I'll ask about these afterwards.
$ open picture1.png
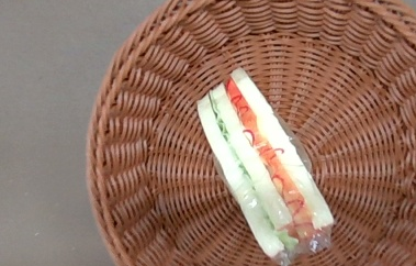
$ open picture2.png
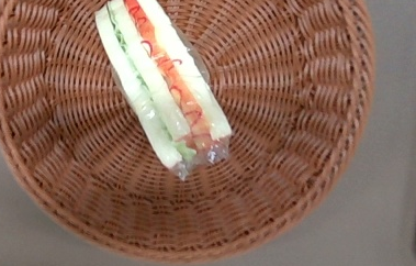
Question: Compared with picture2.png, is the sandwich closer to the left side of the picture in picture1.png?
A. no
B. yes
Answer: A

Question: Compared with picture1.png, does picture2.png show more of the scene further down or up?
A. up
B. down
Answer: B

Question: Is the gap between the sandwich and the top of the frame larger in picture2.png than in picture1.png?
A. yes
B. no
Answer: B

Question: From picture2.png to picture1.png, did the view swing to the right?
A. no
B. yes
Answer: A

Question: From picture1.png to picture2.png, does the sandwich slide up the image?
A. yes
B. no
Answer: A

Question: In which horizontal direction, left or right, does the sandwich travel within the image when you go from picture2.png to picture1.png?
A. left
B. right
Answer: B

